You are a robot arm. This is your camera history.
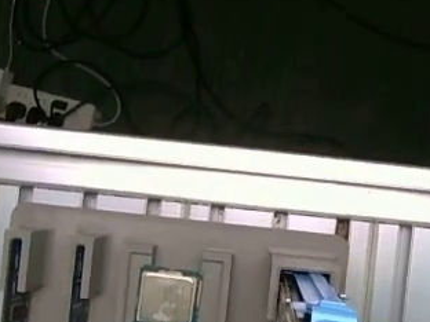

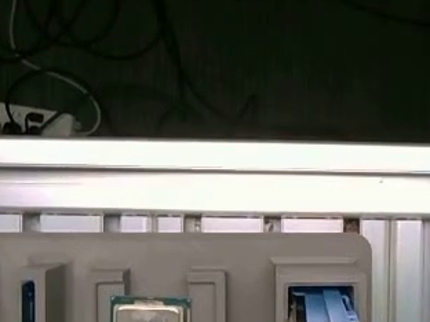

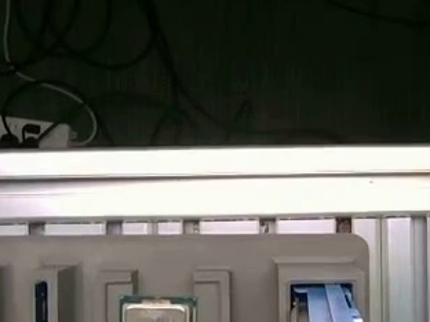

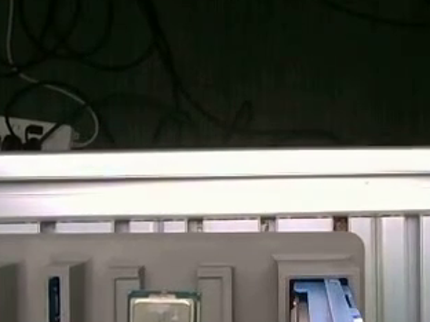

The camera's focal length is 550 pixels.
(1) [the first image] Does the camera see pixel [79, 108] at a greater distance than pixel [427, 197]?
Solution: yes
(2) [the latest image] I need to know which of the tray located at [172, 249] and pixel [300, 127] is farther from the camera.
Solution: pixel [300, 127]
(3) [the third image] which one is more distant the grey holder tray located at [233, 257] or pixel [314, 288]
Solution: grey holder tray located at [233, 257]
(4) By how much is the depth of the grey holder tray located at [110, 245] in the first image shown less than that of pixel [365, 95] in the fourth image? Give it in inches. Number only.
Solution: 30.3
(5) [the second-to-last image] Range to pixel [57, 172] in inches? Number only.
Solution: 11.7
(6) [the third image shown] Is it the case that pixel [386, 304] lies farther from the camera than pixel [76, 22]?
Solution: no
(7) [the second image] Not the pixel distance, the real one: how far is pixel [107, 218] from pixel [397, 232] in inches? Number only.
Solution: 5.7
